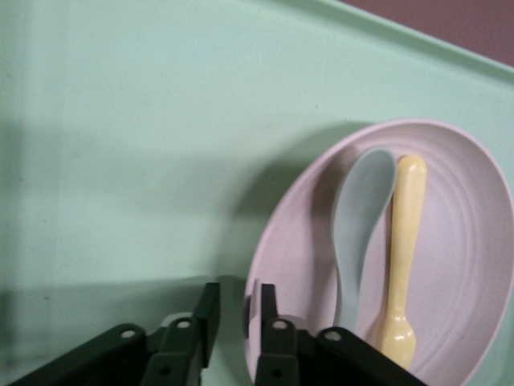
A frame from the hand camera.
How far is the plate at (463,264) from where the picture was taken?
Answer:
Approximately 22.1 cm.
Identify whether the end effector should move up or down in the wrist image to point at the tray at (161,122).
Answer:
It has to go up to point at the tray at (161,122).
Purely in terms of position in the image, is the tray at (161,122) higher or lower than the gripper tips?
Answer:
The tray at (161,122) is higher in the image.
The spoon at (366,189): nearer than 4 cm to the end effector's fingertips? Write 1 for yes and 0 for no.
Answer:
0
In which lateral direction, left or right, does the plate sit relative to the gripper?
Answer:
Right for the plate.
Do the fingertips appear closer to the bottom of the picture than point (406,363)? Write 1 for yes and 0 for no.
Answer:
0.
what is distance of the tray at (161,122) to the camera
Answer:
The camera is 14.4 cm from the tray at (161,122).
